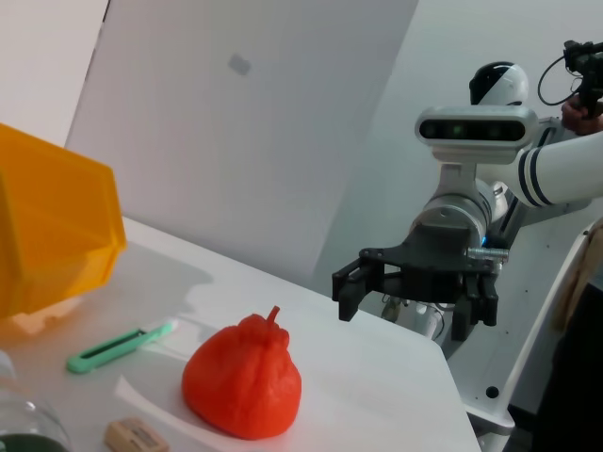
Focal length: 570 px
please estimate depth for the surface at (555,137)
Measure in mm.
It's about 1896 mm away.
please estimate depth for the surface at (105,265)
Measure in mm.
It's about 477 mm away.
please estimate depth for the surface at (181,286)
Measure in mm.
It's about 635 mm away.
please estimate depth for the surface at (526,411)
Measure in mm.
It's about 2093 mm away.
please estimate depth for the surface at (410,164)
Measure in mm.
It's about 2516 mm away.
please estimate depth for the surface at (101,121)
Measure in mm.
It's about 807 mm away.
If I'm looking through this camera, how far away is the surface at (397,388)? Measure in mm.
577 mm.
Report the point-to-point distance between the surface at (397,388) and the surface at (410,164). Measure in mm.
~2029 mm
